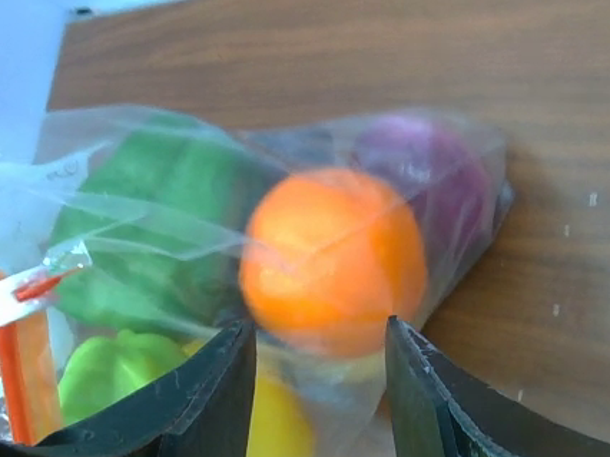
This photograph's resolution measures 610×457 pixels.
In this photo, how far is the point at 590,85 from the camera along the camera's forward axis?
273 mm

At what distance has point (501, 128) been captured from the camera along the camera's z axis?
30.0cm

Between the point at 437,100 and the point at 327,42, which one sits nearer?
the point at 437,100

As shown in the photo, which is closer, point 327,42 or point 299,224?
point 299,224

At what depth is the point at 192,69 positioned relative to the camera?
1.685 ft

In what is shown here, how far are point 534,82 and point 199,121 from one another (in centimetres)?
25.2

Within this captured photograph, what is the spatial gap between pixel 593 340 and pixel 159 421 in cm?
23.0

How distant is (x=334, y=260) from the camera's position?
7.68 inches

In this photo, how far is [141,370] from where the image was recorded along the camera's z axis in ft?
0.620

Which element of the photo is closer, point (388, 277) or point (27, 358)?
point (27, 358)

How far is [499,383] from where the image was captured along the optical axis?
274mm

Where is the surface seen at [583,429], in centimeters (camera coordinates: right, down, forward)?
(12.6, 9.0, 24.4)

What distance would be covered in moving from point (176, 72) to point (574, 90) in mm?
364

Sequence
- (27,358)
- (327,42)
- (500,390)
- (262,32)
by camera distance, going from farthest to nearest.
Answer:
(262,32), (327,42), (500,390), (27,358)

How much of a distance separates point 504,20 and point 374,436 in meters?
0.244

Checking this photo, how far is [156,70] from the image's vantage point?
555mm

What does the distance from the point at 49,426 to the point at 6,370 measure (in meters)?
0.024

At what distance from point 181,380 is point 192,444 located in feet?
0.070

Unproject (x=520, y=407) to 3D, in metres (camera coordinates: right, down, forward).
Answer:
(0.034, 0.028, 0.085)

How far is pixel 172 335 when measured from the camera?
0.204m

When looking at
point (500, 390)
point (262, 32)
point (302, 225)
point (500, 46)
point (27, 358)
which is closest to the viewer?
point (27, 358)

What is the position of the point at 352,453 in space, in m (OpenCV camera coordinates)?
(0.028, 0.132, 0.323)

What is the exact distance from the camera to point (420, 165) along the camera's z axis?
250 mm
